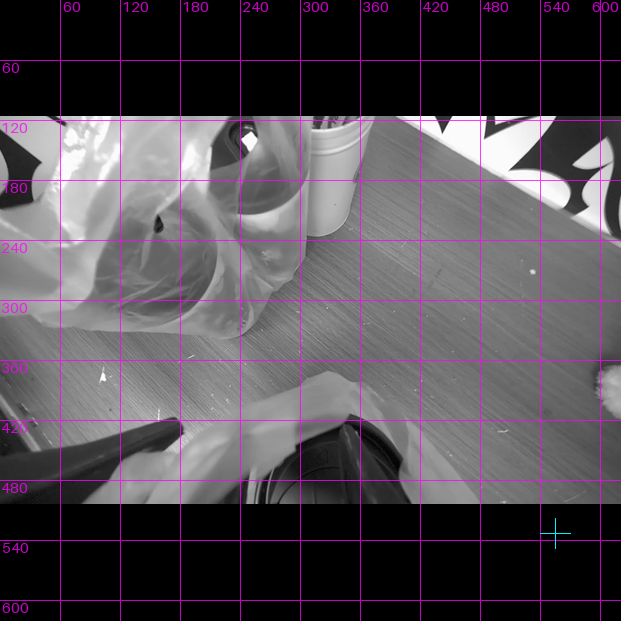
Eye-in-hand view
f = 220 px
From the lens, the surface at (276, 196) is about 16 cm away.
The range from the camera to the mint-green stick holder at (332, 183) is 24 cm.
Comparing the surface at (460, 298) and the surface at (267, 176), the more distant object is the surface at (460, 298).
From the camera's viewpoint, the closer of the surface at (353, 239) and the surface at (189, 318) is the surface at (189, 318).
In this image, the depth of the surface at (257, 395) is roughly 29 cm.
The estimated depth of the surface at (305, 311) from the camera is 31 cm.
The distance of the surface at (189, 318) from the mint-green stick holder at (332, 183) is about 20 cm.
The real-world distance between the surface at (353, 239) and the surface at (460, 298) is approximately 17 cm.
